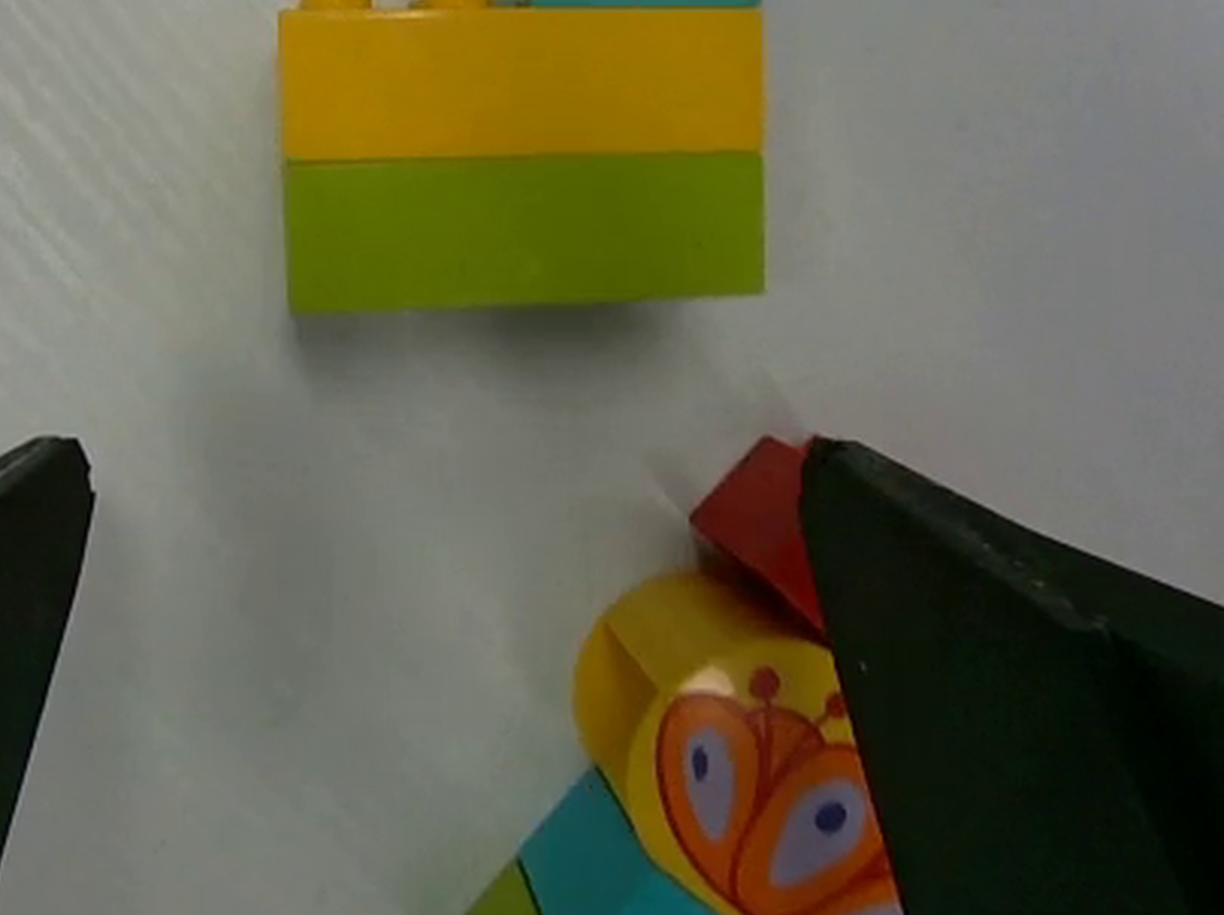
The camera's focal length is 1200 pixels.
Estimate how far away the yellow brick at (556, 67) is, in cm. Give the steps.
Real span ≈ 6.2 cm
Opposite edges: (282, 67), (763, 67)
Apparent span = 763 − 282 = 481 px
Depth = focal length × real span / apparent span = 1200 × 6.2 / 481 = 15.5 cm
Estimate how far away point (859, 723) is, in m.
0.128
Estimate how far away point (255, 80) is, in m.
0.176
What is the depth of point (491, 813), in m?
0.191
